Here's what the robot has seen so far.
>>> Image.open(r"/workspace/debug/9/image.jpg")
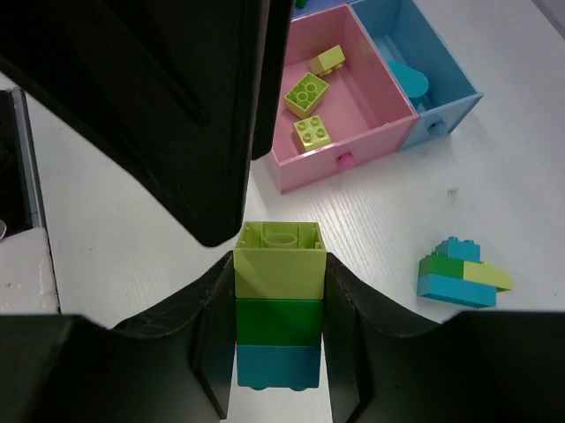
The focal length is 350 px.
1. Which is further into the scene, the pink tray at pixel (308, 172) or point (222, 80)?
pink tray at pixel (308, 172)
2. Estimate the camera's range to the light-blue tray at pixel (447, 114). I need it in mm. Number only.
357
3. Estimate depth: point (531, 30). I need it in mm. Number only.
470
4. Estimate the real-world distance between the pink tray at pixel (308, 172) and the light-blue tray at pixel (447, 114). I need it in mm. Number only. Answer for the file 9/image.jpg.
155
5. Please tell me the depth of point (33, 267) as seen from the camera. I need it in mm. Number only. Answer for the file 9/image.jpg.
365
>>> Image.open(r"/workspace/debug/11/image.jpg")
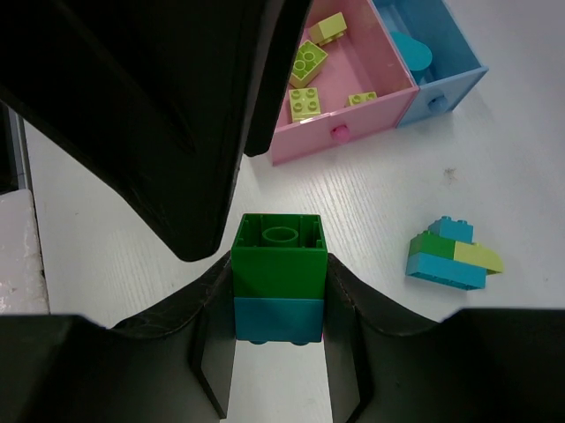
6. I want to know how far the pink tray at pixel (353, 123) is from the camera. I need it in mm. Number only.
348
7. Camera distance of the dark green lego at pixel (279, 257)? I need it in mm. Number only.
114
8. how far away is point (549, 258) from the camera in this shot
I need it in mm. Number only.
352
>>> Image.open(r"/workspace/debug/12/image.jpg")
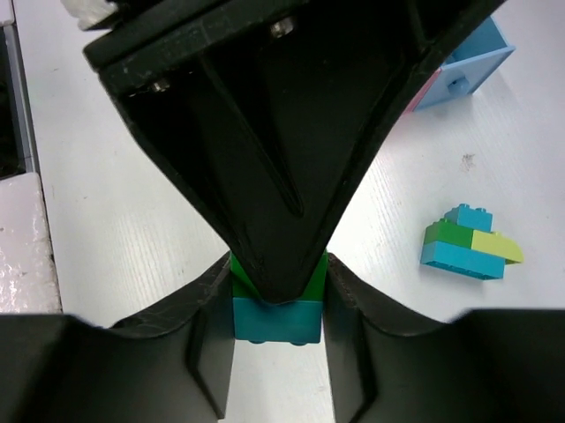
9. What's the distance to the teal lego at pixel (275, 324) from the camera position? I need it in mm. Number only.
124
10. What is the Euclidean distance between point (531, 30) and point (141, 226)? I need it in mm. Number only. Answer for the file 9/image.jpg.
568
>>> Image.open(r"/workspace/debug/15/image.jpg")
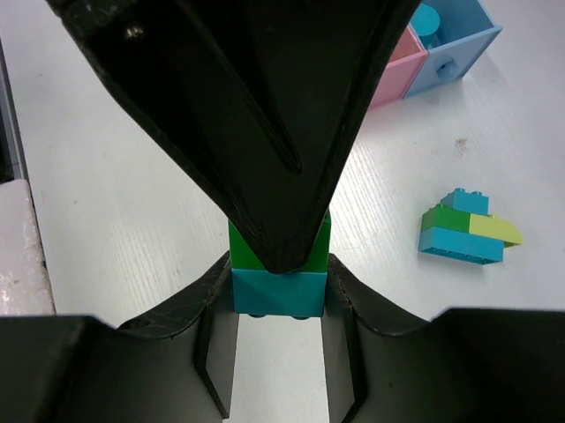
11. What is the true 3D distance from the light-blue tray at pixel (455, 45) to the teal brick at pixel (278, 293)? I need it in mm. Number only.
302
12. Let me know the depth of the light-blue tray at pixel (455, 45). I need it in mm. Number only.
306
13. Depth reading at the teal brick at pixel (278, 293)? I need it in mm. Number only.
118
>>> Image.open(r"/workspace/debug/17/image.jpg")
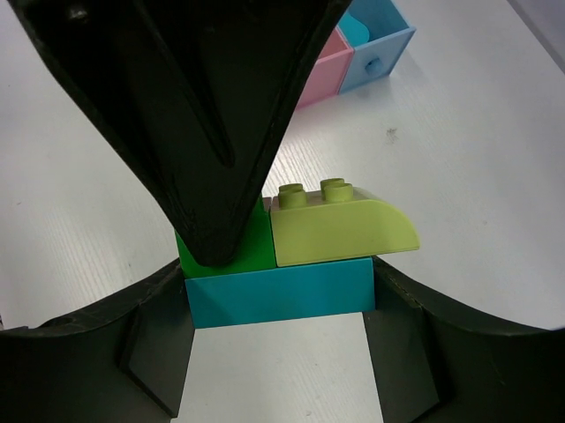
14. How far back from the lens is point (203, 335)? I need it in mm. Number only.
324
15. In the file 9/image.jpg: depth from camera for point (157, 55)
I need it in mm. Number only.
73
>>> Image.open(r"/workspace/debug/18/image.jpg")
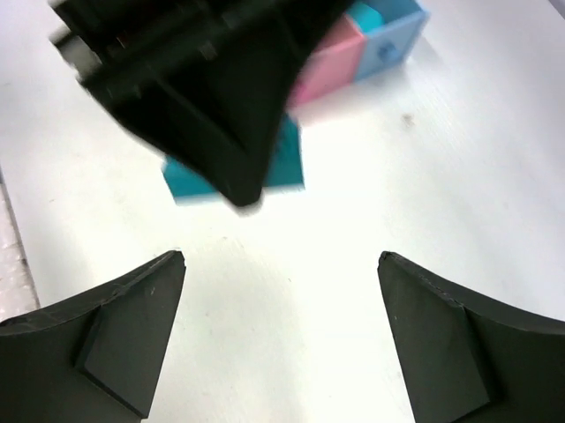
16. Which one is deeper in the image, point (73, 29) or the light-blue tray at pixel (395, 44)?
light-blue tray at pixel (395, 44)
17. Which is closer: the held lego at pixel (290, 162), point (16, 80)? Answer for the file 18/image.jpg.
held lego at pixel (290, 162)
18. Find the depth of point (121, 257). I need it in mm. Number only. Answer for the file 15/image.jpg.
339
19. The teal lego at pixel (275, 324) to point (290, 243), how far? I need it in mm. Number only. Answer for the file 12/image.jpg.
38
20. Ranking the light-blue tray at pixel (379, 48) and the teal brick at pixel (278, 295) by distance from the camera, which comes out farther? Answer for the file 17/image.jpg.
light-blue tray
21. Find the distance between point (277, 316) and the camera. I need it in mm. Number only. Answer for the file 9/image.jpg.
124
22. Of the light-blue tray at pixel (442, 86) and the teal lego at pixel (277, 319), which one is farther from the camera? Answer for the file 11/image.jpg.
light-blue tray
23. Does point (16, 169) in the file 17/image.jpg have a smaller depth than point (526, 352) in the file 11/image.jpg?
nope
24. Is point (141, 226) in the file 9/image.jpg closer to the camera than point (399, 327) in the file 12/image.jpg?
nope
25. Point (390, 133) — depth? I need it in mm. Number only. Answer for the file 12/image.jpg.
373
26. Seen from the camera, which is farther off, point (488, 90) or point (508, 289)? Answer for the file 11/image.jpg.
point (488, 90)
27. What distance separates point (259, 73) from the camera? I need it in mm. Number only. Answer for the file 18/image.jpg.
114
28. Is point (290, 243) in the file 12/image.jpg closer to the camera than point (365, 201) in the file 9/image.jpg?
yep
